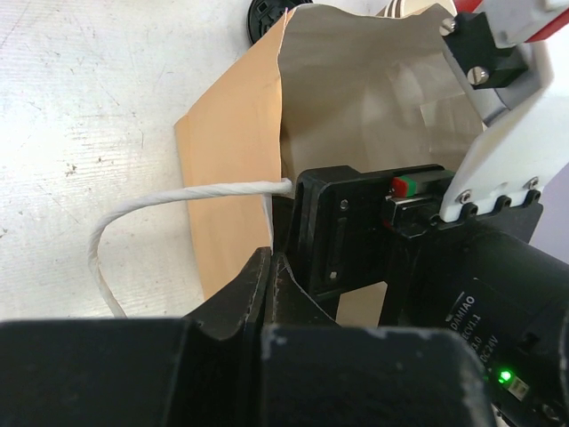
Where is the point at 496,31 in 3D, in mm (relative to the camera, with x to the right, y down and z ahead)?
(65, -57, 105)

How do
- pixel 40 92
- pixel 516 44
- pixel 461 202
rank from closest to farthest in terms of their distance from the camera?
pixel 516 44 → pixel 461 202 → pixel 40 92

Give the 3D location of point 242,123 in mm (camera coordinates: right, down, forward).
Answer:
(-19, -45, 168)

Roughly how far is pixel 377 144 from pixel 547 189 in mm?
491

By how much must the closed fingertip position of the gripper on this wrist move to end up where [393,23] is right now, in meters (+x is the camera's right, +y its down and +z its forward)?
(0.063, -0.119, 0.032)

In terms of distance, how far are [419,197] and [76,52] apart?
34.8 cm

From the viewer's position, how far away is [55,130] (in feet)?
1.05

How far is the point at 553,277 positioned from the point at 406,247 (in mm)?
47

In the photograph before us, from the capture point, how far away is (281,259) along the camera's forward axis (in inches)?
5.10

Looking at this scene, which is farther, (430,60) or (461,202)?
(430,60)

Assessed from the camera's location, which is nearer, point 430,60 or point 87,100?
point 430,60

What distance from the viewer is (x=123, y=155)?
34.6 centimetres

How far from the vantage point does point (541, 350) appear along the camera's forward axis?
10.7 cm

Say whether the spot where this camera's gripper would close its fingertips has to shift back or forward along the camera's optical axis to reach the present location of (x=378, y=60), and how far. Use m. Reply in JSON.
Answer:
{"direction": "forward", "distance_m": 0.070}

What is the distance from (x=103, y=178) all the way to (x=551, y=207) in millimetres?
671

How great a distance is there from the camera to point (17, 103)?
0.31m

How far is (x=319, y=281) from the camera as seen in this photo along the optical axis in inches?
5.35

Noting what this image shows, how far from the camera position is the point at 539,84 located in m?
0.10

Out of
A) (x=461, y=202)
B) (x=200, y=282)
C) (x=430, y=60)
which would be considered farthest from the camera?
(x=200, y=282)

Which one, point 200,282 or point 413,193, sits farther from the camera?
point 200,282

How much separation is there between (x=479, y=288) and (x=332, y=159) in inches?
8.31

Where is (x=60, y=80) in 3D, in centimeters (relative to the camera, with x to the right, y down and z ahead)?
(-20.6, -12.7, 32.0)

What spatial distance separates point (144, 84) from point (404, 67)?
260mm

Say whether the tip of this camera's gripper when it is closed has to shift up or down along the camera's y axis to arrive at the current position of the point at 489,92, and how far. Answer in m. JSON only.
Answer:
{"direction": "up", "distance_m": 0.058}

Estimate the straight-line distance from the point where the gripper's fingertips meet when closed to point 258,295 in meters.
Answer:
0.06

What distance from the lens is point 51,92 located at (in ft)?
1.04

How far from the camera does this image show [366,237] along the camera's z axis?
0.14 meters
